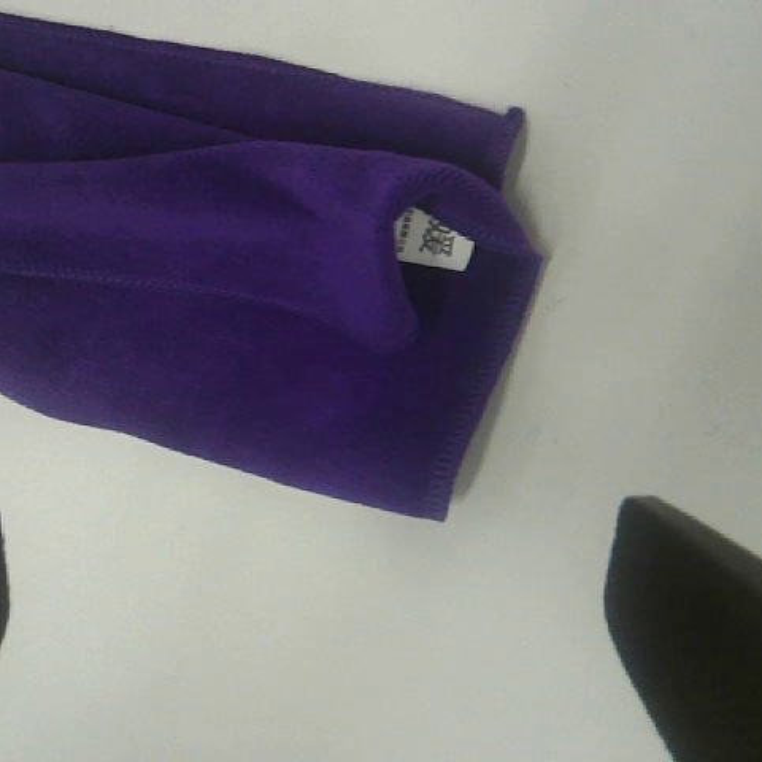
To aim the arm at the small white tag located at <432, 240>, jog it 4.4 centimeters to the right and 1.6 centimeters up.
